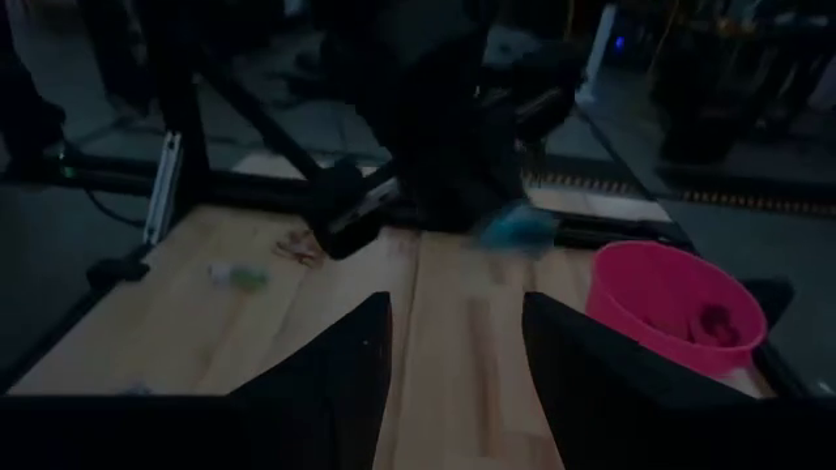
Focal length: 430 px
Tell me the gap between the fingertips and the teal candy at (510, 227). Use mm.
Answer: roughly 109 mm
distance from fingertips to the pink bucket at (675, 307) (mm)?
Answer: roughly 425 mm
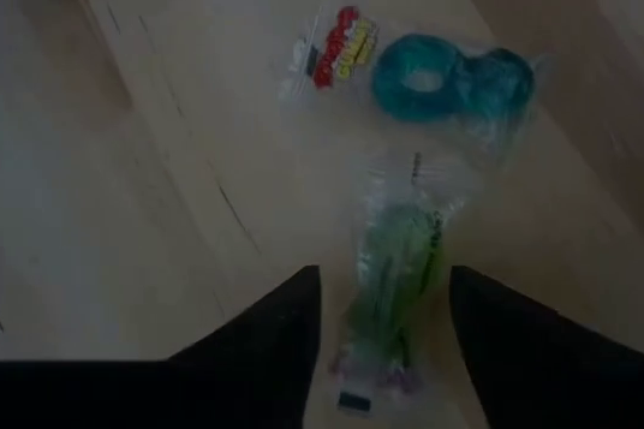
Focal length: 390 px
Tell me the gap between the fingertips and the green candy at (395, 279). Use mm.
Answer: roughly 7 mm
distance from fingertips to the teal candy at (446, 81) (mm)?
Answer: roughly 59 mm
